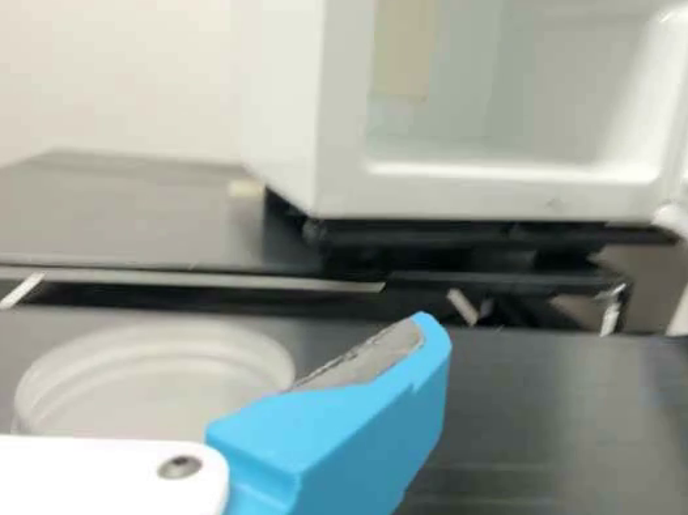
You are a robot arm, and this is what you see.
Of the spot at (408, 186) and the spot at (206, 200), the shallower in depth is the spot at (408, 186).
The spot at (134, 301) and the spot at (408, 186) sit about 7.7 inches from each other.
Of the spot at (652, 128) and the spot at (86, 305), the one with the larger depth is the spot at (652, 128).
